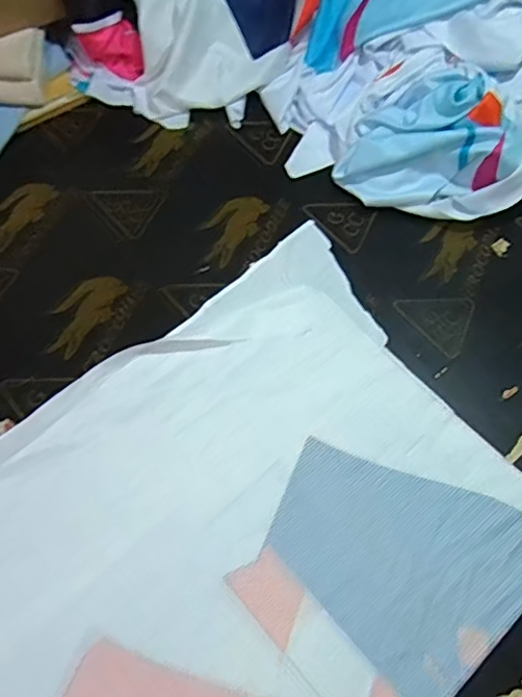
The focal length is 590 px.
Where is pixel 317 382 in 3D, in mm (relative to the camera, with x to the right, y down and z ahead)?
(60, 35, 611)

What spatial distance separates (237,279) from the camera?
0.674 meters

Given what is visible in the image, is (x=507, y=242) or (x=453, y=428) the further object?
(x=507, y=242)

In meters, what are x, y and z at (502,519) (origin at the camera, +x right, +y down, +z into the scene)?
(0.229, 0.162, 0.546)

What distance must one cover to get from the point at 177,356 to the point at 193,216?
191mm

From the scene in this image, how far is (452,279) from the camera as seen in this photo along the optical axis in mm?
676

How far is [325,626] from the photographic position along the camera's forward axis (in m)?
0.513

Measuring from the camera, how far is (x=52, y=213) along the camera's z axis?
717 mm

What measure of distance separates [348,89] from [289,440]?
0.456 m

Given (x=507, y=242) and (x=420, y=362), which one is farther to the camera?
(x=507, y=242)

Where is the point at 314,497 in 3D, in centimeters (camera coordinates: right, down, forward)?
(5.1, 14.2, 55.7)

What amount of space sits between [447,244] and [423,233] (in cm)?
3.1

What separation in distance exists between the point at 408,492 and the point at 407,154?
1.261ft

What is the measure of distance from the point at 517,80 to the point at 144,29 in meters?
0.463

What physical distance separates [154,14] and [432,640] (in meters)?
0.762

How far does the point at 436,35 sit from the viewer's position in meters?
0.699

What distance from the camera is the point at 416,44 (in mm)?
711

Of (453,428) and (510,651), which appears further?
(453,428)

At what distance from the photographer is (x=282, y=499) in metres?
0.559

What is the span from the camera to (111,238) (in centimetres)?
70.0

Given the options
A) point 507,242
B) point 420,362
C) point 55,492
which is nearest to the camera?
point 55,492

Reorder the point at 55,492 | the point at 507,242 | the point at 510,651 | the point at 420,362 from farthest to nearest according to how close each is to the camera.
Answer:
the point at 507,242
the point at 420,362
the point at 55,492
the point at 510,651

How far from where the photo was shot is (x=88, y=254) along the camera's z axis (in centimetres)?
69.1
